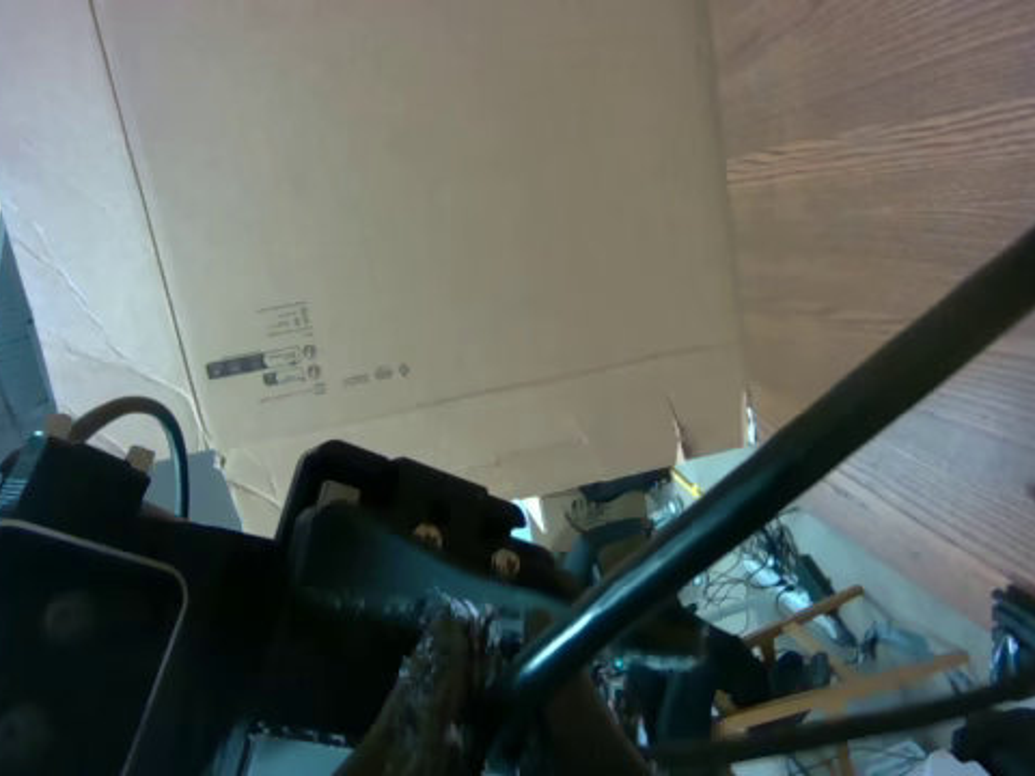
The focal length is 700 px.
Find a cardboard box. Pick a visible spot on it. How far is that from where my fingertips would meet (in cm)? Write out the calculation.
Where the fingertips would meet: at (512, 641), depth ≈ 9.5 cm
Cardboard box: at (363, 203), depth ≈ 79.1 cm
Forward = object depth - fingertip depth = 79.1 - 9.5 = 69.6 cm
Right of the fingertips ≈ -17.0 cm
Down from the fingertips ≈ -23.9 cm
Distance = √(forward² + right² + down²) = √(69.6² + (-17.0)² + (-23.9)²) = 75.5 cm
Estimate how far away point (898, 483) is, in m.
0.66
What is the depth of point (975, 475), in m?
0.56
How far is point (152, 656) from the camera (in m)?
0.13
